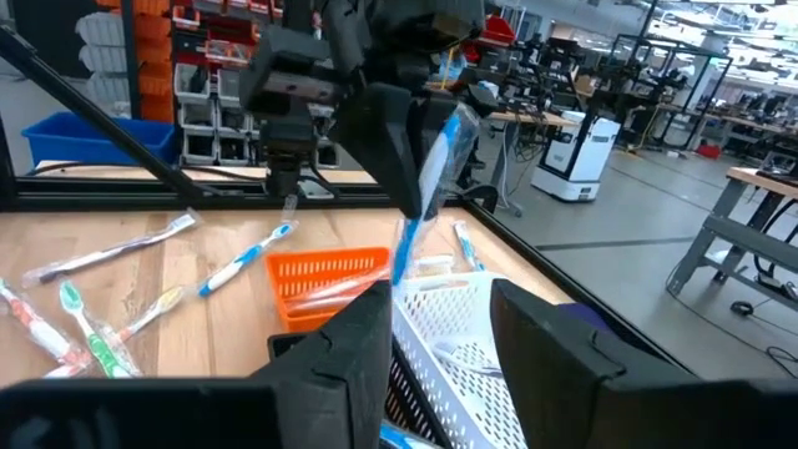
The horizontal and vertical correction to target the green toothbrush at (x=106, y=357) is 25.9 cm to the left and 16.6 cm down.
The along-axis distance from the fingertips to the green toothbrush at (x=106, y=357) works out to 17.9 cm.
